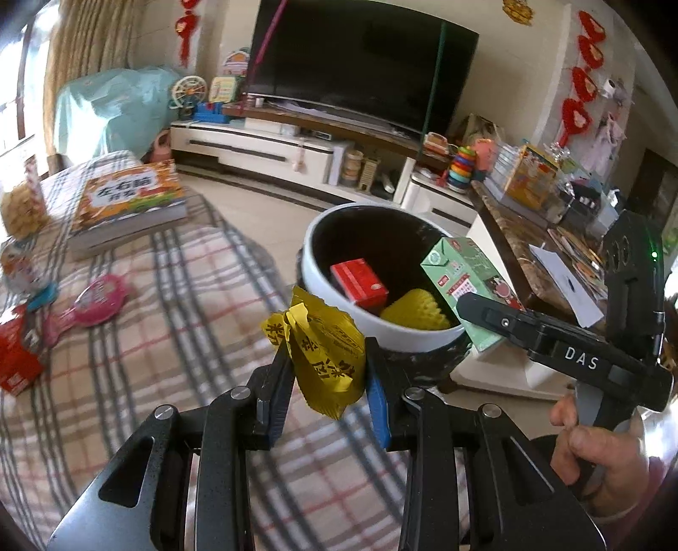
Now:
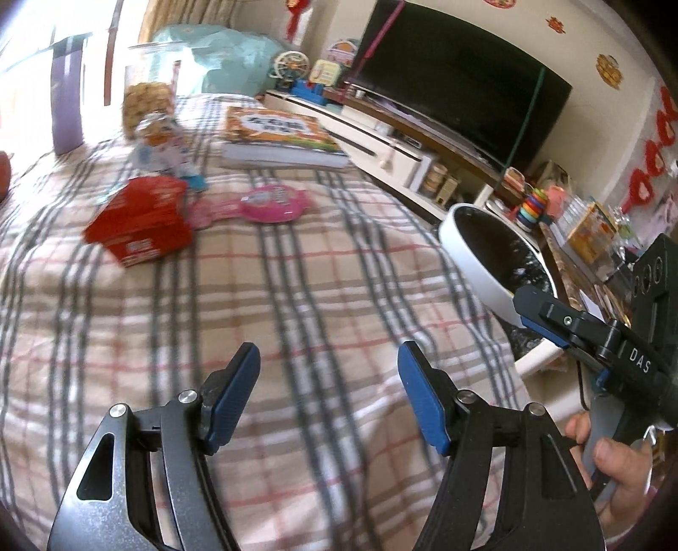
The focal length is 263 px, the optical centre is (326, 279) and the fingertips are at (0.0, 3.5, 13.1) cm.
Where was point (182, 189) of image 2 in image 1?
[20, 325]
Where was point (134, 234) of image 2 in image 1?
[8, 372]
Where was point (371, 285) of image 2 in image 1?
[189, 370]
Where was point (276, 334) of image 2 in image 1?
[104, 444]
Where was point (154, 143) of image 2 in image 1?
[8, 272]
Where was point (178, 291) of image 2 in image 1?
[46, 412]
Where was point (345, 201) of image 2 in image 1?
[171, 267]
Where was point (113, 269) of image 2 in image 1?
[10, 399]
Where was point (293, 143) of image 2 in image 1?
[130, 209]
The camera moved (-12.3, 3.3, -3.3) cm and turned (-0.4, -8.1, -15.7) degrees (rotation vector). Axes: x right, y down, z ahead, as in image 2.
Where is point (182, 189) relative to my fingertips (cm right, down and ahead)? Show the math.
Same point in image 1: (20, 325)
Lens distortion: too large to triangulate
Estimated depth ≈ 15.3 cm
Right of the camera ≈ -9.9 cm
Down from the camera ≈ -6.2 cm
From the fingertips = (right, down, depth) - fingertips = (-9.9, -6.2, 15.3) - (0.0, 3.5, 13.1) = (-9.9, -9.7, 2.2) cm
Between the fingers? no
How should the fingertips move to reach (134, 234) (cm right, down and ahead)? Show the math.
Same point in image 1: (8, 372)
Lens distortion: too large to triangulate
Estimated depth ≈ 13.7 cm
Right of the camera ≈ -12.6 cm
Down from the camera ≈ -2.9 cm
From the fingertips = (right, down, depth) - fingertips = (-12.6, -2.9, 13.7) - (0.0, 3.5, 13.1) = (-12.6, -6.4, 0.6) cm
Between the fingers? no
